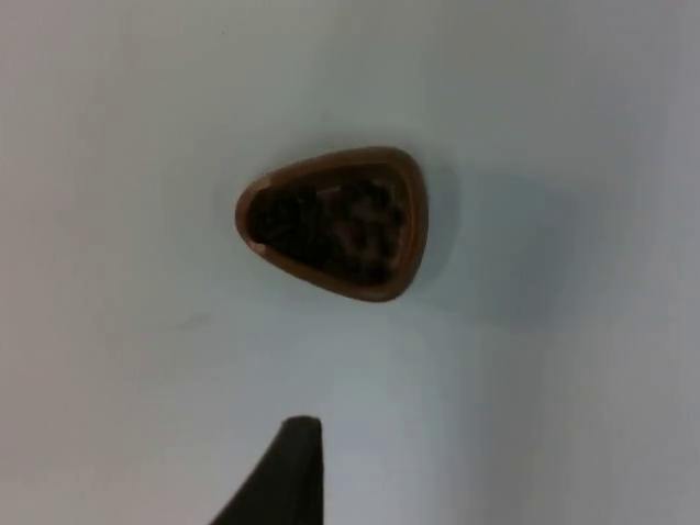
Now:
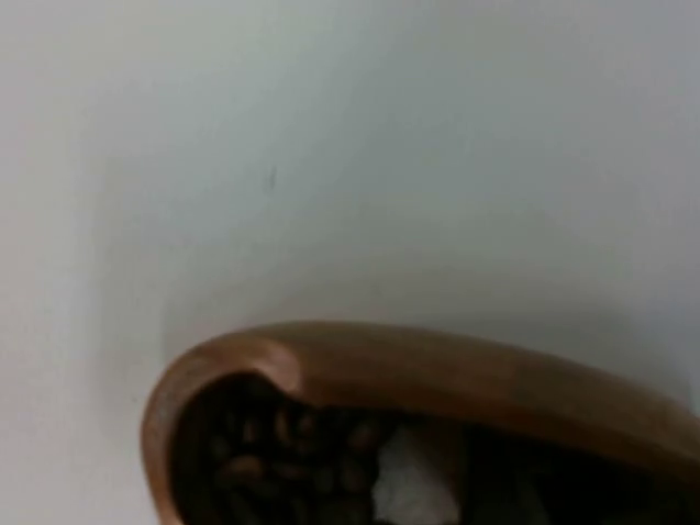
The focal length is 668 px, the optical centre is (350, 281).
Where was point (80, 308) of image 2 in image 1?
[259, 149]
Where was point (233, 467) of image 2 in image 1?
[303, 197]
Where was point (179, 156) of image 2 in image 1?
[300, 103]
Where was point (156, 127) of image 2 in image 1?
[294, 93]
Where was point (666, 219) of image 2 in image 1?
[455, 140]
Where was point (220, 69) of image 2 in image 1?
[317, 77]
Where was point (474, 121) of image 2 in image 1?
[395, 101]
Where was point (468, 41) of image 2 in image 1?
[395, 77]
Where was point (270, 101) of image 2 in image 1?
[331, 88]
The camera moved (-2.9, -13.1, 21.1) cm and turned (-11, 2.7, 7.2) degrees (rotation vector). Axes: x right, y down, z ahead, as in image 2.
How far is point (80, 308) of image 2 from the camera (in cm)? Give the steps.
Same point in image 1: (259, 149)
Lens distortion: small
Without the rotation = (259, 149) rotated by (11, -2.7, -7.2) degrees = (195, 23)
Disparity in y = 23 - 308 = -285 px
Pixels from centre = 23 - 281 = -258 px
Depth = (focal length * move down - pixels from centre * move ahead) / disparity = (668 * (-13.1) - (-258) * 21.1) / (-285) = (-8750.8 - (-5443.8)) / (-285) = -3307 / (-285) = 11.6 cm
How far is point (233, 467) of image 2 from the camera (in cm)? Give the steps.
Same point in image 1: (303, 197)
Lens distortion: small
Without the rotation = (303, 197) rotated by (11, -2.7, -7.2) degrees = (249, 70)
Disparity in y = 70 - 467 = -397 px
Pixels from centre = 70 - 281 = -211 px
Depth = (focal length * move down - pixels from centre * move ahead) / disparity = (668 * (-13.1) - (-211) * 21.1) / (-397) = (-8750.8 - (-4452.1)) / (-397) = -4298.7 / (-397) = 10.8 cm
